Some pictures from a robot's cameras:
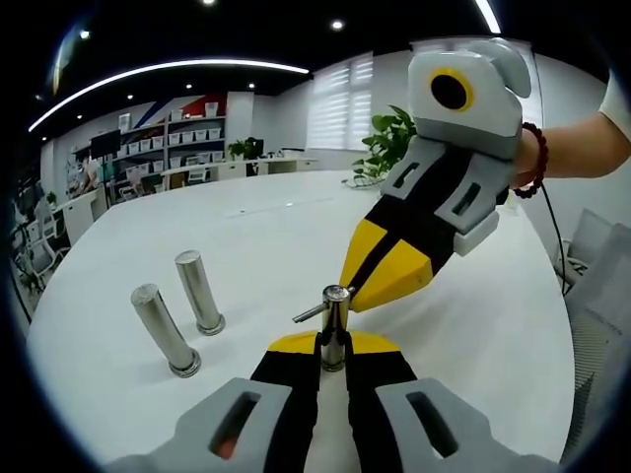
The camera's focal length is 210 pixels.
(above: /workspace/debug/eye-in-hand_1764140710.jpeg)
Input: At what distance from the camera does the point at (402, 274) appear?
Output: Its depth is about 94 millimeters.
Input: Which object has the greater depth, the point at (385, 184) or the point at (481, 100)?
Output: The point at (385, 184) sits farther back.
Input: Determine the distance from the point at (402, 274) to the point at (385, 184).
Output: I get 64 millimeters.
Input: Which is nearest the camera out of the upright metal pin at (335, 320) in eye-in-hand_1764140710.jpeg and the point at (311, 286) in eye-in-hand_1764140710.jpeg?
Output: Should be the upright metal pin at (335, 320) in eye-in-hand_1764140710.jpeg.
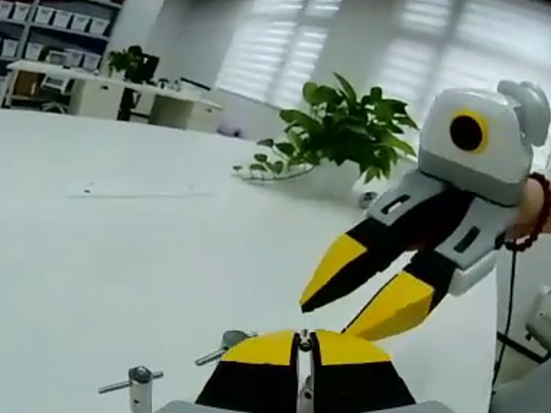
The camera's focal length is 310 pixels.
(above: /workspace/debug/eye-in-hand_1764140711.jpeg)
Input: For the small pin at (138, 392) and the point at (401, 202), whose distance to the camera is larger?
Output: The point at (401, 202) is deeper.
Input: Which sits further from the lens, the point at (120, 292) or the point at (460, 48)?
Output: The point at (460, 48) is further.
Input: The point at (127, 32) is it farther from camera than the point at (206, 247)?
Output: Yes
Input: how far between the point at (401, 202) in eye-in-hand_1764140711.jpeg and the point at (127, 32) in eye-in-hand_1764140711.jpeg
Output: About 5420 millimeters, straight-line.
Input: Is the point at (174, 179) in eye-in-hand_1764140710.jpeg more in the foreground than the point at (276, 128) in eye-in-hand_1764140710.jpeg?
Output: Yes
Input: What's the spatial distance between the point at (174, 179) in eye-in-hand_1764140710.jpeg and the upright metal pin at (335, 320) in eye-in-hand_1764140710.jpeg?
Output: Close to 5053 millimeters.
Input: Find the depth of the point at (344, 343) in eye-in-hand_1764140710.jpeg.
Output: Close to 106 millimeters.
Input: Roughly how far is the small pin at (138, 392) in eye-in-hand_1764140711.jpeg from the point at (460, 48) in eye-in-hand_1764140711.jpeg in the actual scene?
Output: They're about 2807 millimeters apart.
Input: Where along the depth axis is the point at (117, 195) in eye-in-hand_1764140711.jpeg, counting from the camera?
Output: Approximately 444 millimeters.
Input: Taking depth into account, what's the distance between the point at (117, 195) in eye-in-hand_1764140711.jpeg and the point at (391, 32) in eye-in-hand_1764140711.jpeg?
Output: About 2847 millimeters, straight-line.
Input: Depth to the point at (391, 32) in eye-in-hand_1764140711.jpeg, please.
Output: 2381 millimeters from the camera.
